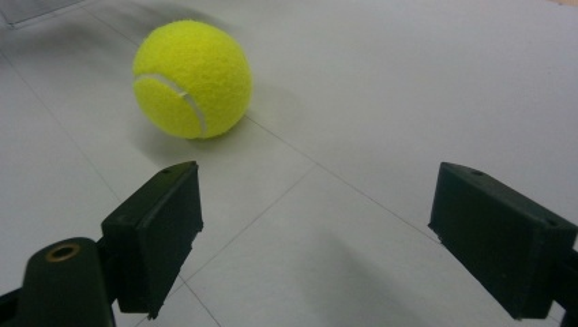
(1) gripper aperture needed for the tennis ball near (191, 85)?
Solution: Around 6.1 cm, I'd say.
(2) If I'm looking through this camera, how far away is the tennis ball near (191, 85)?
Solution: Looks like 14.8 cm.
